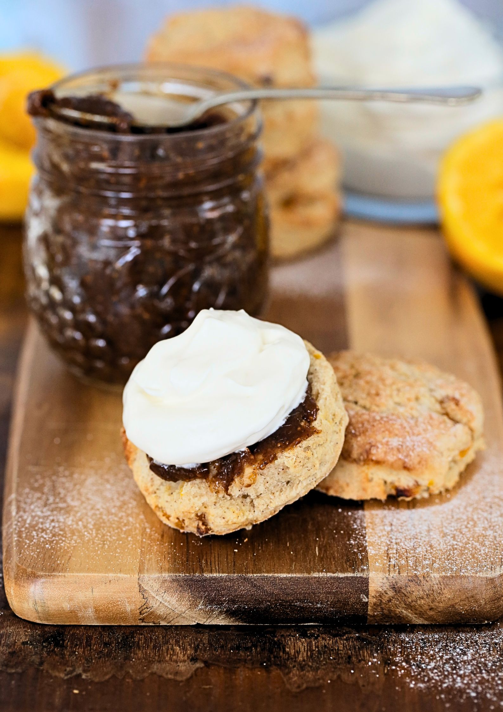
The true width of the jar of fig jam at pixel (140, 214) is 7.5 cm.
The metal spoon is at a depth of 38.7 cm.
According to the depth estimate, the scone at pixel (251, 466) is 32.7 cm from the camera.
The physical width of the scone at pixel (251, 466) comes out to 5.9 cm.
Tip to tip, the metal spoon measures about 13.5 cm.
